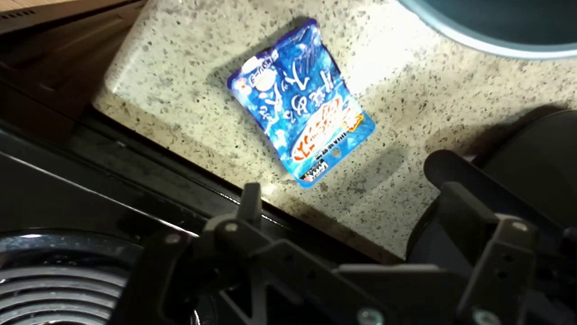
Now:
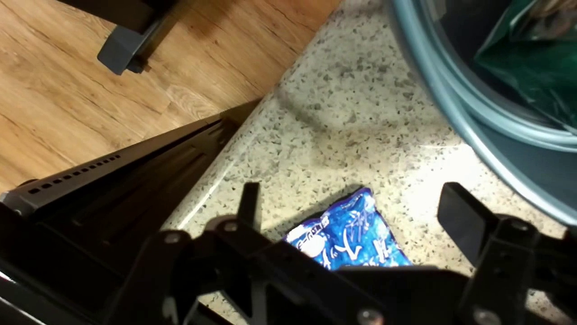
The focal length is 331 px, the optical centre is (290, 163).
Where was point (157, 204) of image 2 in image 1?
[94, 63]
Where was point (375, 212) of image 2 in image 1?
[321, 46]
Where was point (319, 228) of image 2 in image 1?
[269, 62]
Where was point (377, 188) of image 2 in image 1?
[323, 21]
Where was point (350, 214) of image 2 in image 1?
[298, 47]
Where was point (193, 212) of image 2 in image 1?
[138, 50]
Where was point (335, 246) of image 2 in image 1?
[285, 78]
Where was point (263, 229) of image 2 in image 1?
[214, 67]
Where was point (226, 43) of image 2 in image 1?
out of view
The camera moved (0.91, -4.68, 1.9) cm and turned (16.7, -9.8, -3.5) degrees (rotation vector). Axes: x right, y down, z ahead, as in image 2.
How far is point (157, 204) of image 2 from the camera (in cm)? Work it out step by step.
Match in image 1: (94, 63)
Lens distortion: small
Corrected for the turn = (94, 63) rotated by (-16.7, 9.8, 3.5) degrees = (174, 158)
Disparity in y = 158 - 204 = -46 px
Pixels from centre = 158 - 163 = -5 px
Depth = (focal length * move down - pixels from centre * move ahead) / disparity = (331 * (-4.68) - (-5) * 1.9) / (-46) = (-1549.08 - (-9.5)) / (-46) = -1539.58 / (-46) = 33.5 cm
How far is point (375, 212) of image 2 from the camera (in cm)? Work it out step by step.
Match in image 1: (321, 46)
Lens distortion: small
Corrected for the turn = (321, 46) rotated by (-16.7, 9.8, 3.5) degrees = (381, 149)
Disparity in y = 149 - 212 = -63 px
Pixels from centre = 149 - 163 = -14 px
Depth = (focal length * move down - pixels from centre * move ahead) / disparity = (331 * (-4.68) - (-14) * 1.9) / (-63) = (-1549.08 - (-26.6)) / (-63) = -1522.48 / (-63) = 24.2 cm
